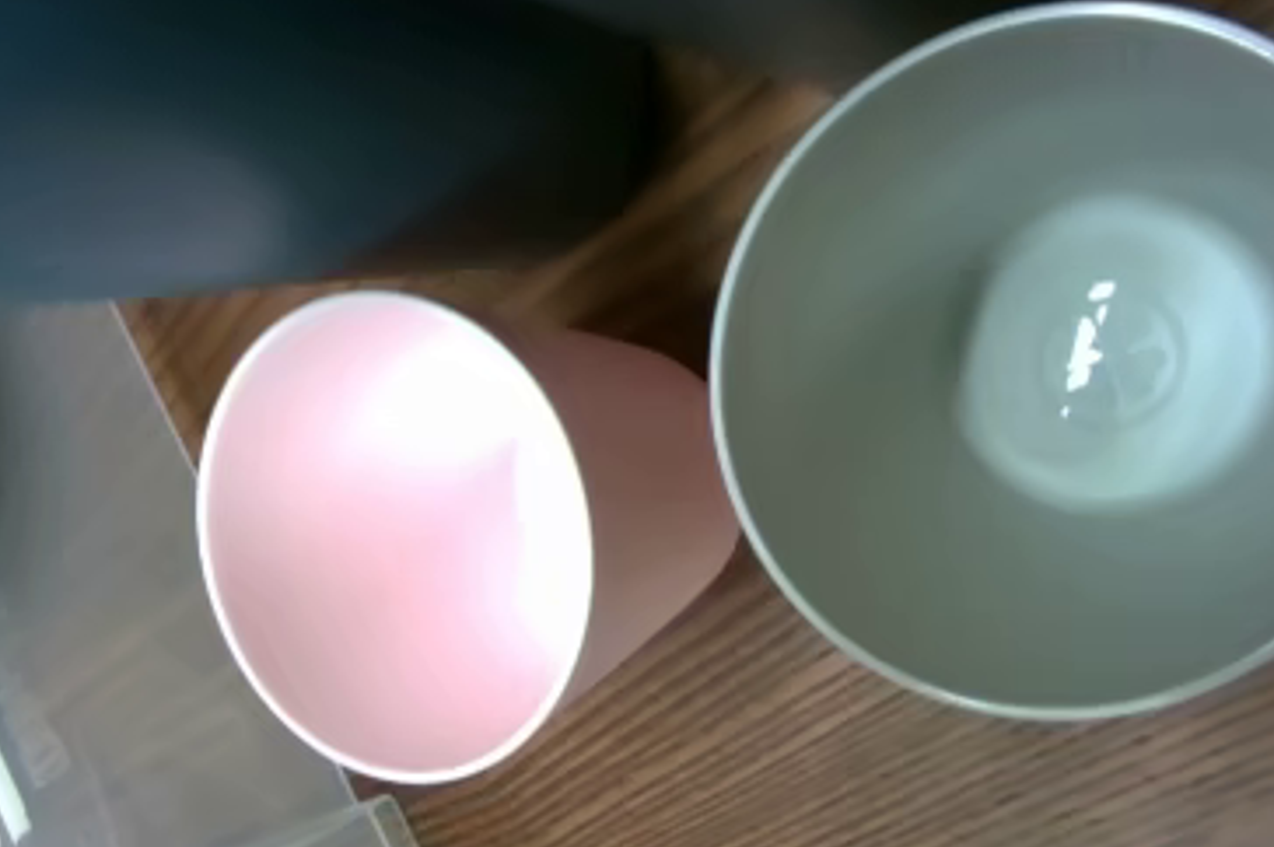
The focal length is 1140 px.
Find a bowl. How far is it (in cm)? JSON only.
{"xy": [1086, 334], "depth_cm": 19.3}
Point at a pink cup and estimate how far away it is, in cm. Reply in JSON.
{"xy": [456, 470], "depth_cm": 22.1}
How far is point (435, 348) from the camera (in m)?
0.182
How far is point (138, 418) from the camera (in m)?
0.314
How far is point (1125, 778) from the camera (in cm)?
20.5
